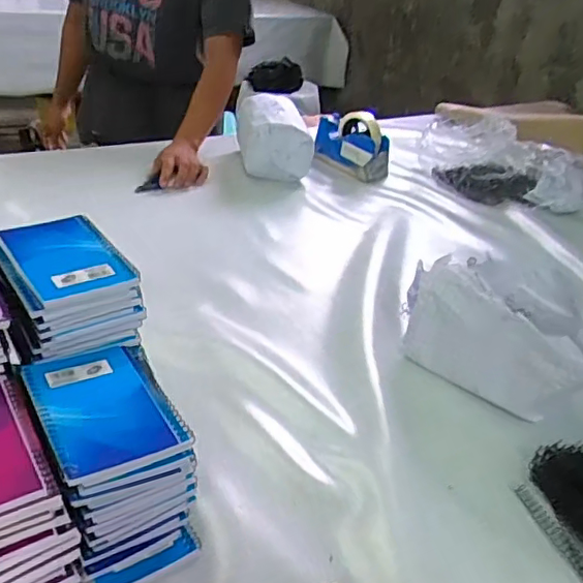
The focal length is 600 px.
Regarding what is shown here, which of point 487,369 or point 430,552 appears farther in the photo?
point 487,369

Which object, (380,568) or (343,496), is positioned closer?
(380,568)

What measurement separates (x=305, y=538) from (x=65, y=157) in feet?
2.832

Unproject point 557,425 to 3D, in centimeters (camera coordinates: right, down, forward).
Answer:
(29.0, 14.6, 65.7)

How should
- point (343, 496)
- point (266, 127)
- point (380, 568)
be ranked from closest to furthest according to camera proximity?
point (380, 568) → point (343, 496) → point (266, 127)

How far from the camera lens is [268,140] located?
3.689 feet

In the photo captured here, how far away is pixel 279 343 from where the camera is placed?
733 mm

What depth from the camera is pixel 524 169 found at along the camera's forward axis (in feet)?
3.948

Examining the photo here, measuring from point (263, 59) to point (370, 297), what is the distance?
6.985 feet

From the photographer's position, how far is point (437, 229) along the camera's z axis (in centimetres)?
105.0

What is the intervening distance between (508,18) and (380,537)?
2199 mm

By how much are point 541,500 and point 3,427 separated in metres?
0.480

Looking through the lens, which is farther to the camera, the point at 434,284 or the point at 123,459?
the point at 434,284

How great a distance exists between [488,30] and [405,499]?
7.220 feet

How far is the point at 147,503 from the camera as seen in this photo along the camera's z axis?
1.557 ft

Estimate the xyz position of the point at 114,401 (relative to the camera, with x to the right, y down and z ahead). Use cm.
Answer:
(-14.1, 8.7, 47.8)

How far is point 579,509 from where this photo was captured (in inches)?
22.53

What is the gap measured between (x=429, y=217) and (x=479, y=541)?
652mm

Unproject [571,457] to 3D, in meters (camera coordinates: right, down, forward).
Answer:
(0.273, 0.162, 0.587)

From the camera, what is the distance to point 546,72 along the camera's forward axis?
2189 millimetres

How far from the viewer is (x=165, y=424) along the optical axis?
18.26 inches

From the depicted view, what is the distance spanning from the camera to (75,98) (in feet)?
5.118

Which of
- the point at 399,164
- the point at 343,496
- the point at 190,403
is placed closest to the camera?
the point at 343,496
